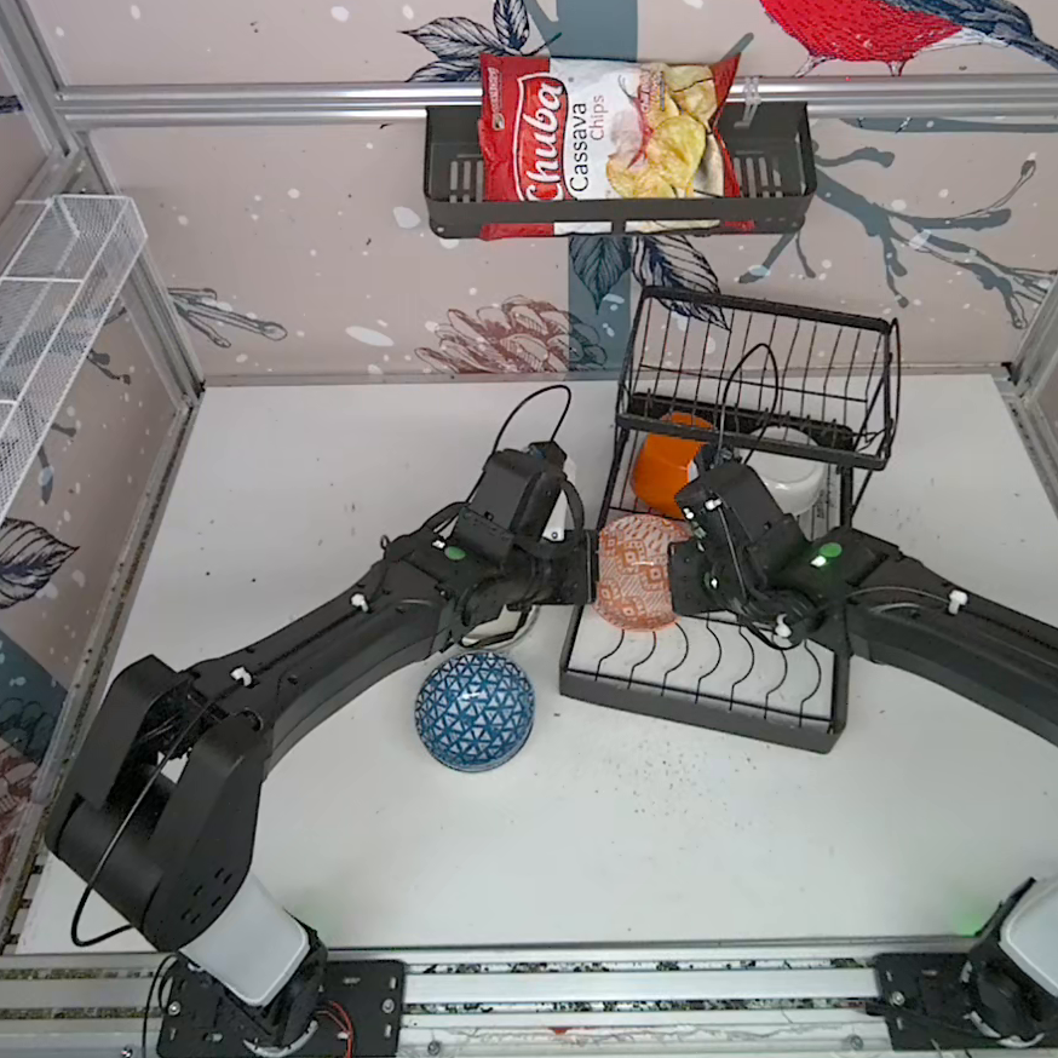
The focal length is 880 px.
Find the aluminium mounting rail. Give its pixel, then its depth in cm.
(535, 1004), 76.0 cm
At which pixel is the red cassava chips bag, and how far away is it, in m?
(552, 130), 0.879 m
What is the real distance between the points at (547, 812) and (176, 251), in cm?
81.2
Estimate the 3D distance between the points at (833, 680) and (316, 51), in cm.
85.4
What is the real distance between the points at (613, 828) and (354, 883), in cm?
24.8
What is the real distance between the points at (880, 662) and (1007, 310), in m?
0.809
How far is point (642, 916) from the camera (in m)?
0.793
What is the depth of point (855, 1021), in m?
0.744
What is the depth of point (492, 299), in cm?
118.6
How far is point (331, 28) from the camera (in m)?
0.913
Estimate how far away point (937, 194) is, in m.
1.072
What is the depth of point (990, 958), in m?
0.660
